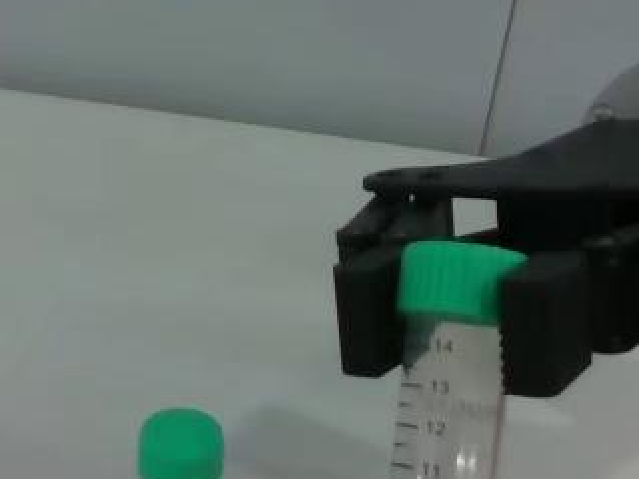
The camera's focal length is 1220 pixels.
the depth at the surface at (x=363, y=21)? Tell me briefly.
746 mm, roughly.
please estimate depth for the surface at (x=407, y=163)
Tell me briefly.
It's about 747 mm away.
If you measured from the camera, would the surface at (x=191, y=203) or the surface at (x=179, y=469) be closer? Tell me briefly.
That would be the surface at (x=179, y=469).
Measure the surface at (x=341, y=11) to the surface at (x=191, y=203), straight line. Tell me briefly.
They're about 168 mm apart.
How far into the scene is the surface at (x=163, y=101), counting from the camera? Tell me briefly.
773 mm.
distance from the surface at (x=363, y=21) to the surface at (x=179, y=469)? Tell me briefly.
My estimate is 504 mm.
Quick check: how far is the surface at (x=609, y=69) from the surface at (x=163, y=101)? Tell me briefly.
I'd say 272 mm.
